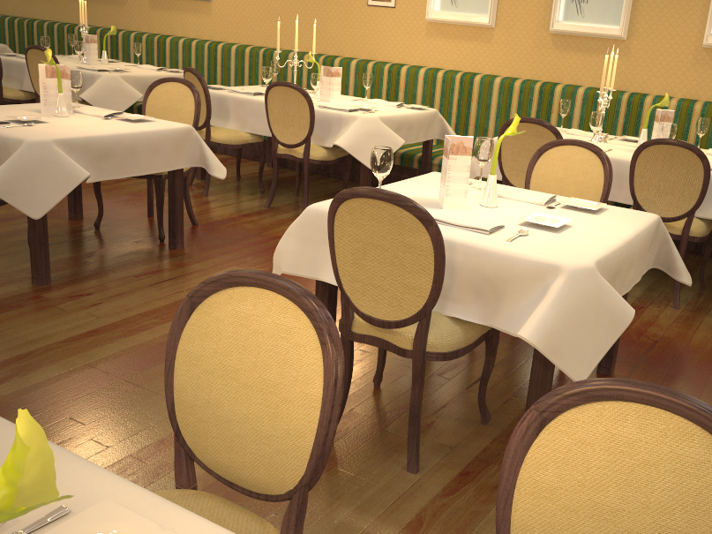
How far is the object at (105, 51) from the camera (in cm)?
765.4
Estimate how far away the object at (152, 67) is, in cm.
764.8
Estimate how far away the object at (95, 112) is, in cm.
461.1
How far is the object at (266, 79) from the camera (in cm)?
622.0
